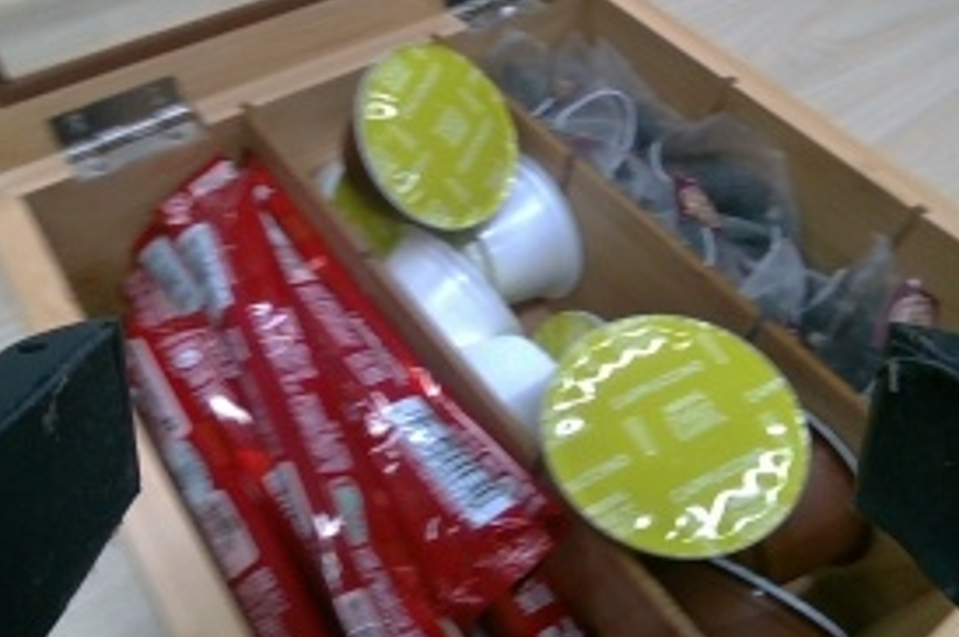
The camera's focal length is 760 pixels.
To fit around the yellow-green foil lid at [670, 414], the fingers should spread 0.053 m.
